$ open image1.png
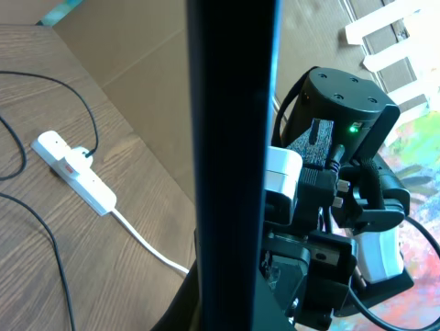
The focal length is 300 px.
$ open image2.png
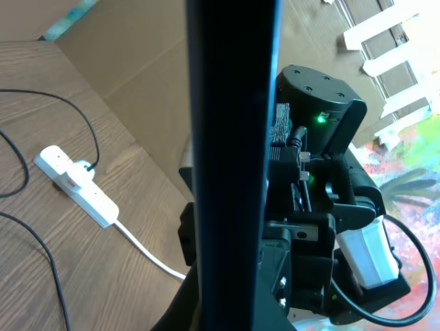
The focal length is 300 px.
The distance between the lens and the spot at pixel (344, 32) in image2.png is 85 cm.
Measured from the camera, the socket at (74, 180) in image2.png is 60 cm away.
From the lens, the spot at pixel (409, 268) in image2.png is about 111 cm away.
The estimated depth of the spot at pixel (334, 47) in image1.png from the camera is 88 cm.
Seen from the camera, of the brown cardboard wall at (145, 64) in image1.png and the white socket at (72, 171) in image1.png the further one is the brown cardboard wall.
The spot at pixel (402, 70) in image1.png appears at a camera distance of 89 cm.
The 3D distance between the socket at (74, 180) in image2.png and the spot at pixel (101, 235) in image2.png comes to 14 cm.
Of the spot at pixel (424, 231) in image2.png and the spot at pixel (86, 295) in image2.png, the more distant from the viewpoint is the spot at pixel (424, 231) in image2.png.
